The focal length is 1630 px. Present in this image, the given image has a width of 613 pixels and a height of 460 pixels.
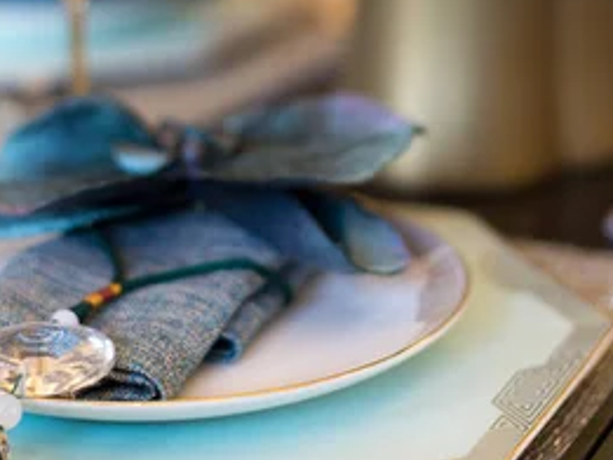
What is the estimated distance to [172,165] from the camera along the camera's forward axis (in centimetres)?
66

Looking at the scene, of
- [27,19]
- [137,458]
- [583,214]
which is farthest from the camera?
[27,19]

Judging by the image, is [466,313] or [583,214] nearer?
[466,313]

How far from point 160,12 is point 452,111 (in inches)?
10.9

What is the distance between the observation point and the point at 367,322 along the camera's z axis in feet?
1.99

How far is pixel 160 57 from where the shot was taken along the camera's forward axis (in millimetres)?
1029

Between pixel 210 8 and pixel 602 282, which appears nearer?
pixel 602 282

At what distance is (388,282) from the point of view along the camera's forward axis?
642 millimetres

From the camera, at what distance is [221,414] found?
54 cm

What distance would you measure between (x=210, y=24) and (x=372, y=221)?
0.47 meters

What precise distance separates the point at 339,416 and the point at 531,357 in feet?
0.28

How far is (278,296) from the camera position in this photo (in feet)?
2.04

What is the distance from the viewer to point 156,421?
560 millimetres

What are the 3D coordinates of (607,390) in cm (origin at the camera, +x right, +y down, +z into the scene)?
(11, 6, 63)

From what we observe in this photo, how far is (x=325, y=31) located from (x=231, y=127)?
18.6 inches

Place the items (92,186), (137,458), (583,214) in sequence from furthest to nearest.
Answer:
(583,214), (92,186), (137,458)

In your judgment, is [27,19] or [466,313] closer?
[466,313]

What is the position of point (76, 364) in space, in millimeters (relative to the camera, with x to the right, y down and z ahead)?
(-77, 45, 541)

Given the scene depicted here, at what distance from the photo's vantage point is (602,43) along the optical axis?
0.92 metres

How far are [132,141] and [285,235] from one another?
86 mm

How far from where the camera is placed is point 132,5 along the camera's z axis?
1.07m

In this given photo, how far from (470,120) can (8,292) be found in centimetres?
37

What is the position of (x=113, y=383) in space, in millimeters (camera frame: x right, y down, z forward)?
(-64, 51, 544)
